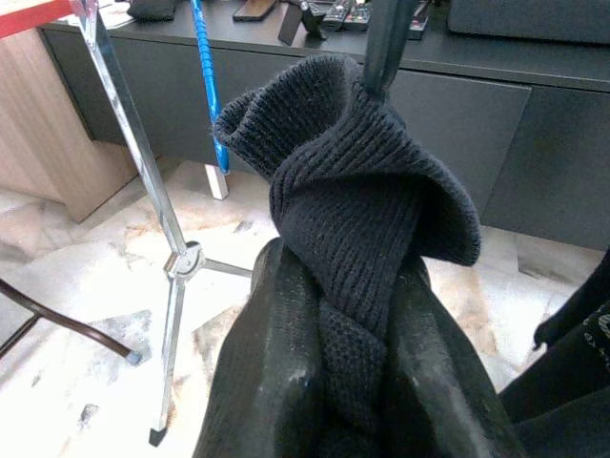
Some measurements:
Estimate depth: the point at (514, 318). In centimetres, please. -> Roughly 83.3 centimetres from the viewpoint.
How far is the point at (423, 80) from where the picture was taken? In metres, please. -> Depth: 0.611 metres.
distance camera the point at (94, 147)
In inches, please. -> Around 42.6 inches.
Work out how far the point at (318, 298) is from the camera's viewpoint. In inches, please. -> The point at (318, 298) sits about 2.6 inches away.
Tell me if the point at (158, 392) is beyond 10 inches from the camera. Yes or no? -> Yes.
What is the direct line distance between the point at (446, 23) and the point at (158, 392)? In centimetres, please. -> The distance is about 82.1 centimetres.
